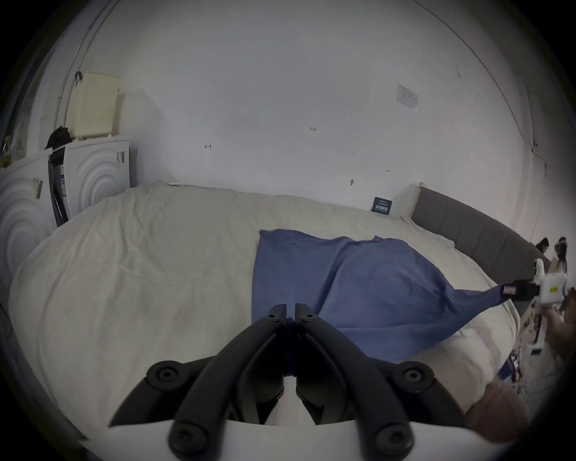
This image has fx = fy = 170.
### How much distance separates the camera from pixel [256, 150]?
97.3 centimetres

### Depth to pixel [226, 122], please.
87.9 centimetres

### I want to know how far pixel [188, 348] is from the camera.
18.1 centimetres

